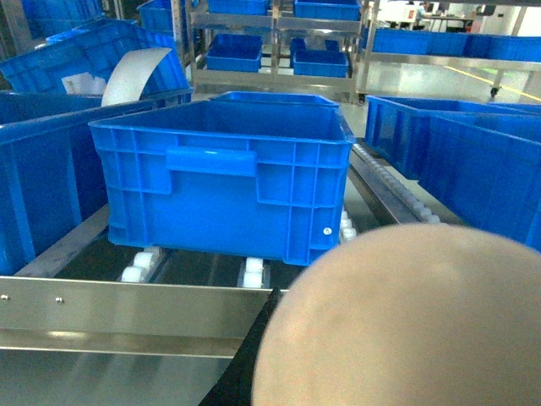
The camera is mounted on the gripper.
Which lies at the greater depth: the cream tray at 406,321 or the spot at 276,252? the spot at 276,252
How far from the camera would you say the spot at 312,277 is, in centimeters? 8.5 centimeters
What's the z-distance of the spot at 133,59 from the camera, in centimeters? 70.8 centimeters
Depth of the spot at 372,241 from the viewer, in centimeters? 8.3 centimeters
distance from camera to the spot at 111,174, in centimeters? 42.3 centimeters
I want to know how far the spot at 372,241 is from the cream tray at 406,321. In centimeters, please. 2.4 centimeters
